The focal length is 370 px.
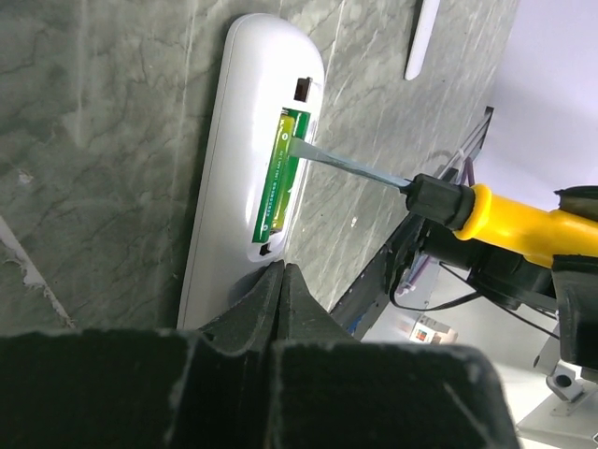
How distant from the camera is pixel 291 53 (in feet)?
0.351

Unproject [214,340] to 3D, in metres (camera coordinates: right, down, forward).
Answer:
(-0.017, 0.023, 0.073)

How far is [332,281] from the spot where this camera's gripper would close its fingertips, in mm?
122

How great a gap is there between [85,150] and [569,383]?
90.8 cm

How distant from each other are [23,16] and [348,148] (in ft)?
0.520

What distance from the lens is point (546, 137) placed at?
57.3 cm

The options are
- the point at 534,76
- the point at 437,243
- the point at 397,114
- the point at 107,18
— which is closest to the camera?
the point at 107,18

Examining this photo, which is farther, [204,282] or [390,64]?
[390,64]

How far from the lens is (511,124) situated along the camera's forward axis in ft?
1.945

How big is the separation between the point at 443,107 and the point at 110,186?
0.326m

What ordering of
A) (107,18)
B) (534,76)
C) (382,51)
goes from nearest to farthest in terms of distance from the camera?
(107,18) → (382,51) → (534,76)

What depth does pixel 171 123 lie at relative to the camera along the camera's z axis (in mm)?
104

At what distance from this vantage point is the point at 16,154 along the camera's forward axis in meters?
0.075

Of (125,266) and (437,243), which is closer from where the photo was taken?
(125,266)

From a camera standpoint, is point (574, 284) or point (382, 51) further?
point (382, 51)

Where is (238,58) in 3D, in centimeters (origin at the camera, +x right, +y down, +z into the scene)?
(-1.7, -4.7, 10.3)

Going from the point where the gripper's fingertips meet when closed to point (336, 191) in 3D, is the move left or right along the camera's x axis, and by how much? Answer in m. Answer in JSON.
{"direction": "right", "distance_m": 0.029}

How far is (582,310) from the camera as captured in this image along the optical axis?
118mm

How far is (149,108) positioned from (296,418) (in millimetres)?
90

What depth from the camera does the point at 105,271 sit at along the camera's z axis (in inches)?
4.10

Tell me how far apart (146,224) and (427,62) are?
0.236 meters

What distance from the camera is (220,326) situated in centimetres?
8.2

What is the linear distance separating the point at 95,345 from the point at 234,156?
0.084 meters

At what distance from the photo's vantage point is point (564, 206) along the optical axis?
0.110 meters

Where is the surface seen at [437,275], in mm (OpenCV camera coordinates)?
(351, 122, 915)

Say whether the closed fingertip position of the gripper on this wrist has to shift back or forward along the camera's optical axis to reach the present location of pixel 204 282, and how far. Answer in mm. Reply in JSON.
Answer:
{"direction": "back", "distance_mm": 24}

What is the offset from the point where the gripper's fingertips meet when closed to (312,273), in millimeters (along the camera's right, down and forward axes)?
(15, 12, 81)
